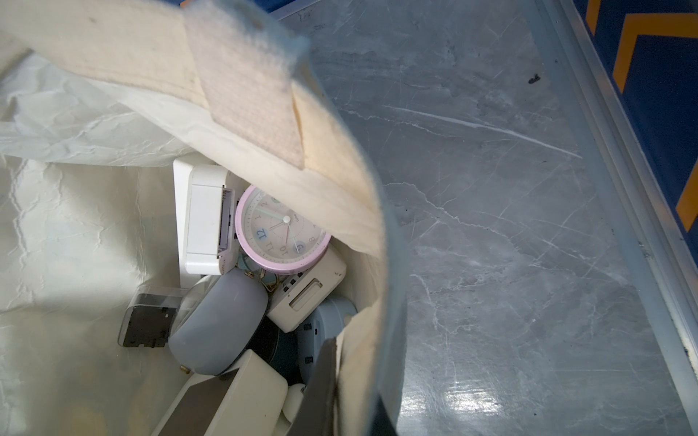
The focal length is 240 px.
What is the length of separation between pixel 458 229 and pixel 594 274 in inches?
5.38

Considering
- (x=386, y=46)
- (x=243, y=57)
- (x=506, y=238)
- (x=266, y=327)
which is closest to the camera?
(x=243, y=57)

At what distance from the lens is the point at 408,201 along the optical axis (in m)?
0.314

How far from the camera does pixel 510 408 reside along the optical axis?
0.259 m

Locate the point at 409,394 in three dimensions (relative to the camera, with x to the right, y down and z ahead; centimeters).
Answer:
(7.7, 19.5, 28.5)

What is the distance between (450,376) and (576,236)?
19.8cm

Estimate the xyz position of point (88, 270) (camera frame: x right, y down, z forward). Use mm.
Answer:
(-230, 47, 220)

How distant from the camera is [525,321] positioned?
0.265m

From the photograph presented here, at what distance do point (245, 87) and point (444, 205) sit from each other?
28.0 cm

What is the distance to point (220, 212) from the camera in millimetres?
211

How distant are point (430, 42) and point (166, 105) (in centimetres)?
35.9

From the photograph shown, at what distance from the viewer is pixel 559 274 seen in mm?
262

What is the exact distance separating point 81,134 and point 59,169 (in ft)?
0.229

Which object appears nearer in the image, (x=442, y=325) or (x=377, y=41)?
(x=442, y=325)

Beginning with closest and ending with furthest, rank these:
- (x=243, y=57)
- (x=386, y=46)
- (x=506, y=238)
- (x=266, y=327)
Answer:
(x=243, y=57)
(x=266, y=327)
(x=506, y=238)
(x=386, y=46)

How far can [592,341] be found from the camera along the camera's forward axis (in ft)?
0.814

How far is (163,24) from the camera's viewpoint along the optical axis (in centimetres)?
6.6

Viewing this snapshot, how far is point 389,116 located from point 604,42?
281 mm

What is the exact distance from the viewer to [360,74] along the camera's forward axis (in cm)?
35.6

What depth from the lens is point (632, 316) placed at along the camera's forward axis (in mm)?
243

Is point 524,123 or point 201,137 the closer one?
point 201,137

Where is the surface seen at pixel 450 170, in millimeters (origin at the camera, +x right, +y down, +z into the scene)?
(134, -53, 305)

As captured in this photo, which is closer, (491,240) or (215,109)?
(215,109)
